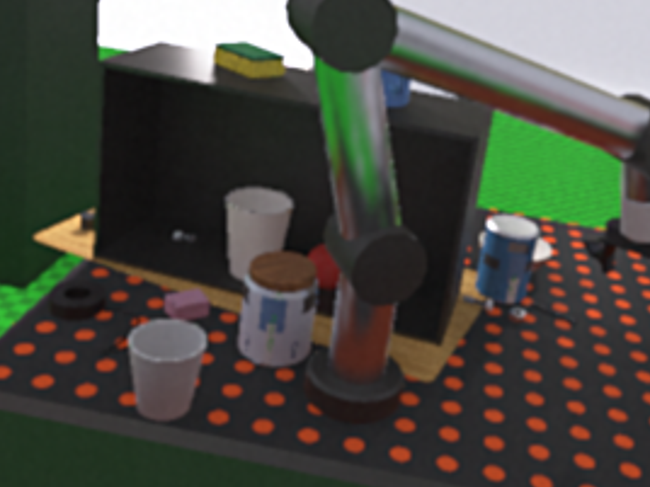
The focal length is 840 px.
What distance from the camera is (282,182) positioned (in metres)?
1.241

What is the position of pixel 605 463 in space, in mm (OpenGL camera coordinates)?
(298, -232, -910)

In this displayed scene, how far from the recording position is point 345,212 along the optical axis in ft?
2.776

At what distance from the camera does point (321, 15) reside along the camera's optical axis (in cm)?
71.4

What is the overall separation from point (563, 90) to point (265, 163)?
1.685ft

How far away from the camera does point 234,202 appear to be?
116.8 centimetres

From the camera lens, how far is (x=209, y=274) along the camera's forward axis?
1172 mm

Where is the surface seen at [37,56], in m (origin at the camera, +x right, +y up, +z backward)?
(-0.870, 0.570, -2.553)

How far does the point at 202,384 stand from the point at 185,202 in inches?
16.25

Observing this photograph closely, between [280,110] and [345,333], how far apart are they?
1.360 ft

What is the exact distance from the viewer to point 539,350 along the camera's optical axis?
1102 millimetres

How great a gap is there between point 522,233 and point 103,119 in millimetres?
587

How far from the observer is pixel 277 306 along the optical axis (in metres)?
0.965

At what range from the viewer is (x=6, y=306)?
107.72 inches

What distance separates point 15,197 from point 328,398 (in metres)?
2.048

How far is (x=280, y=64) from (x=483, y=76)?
1.220 feet

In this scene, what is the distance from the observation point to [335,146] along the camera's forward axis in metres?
0.809

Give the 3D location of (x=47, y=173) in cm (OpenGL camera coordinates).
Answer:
(-90.3, 23.6, -279.1)
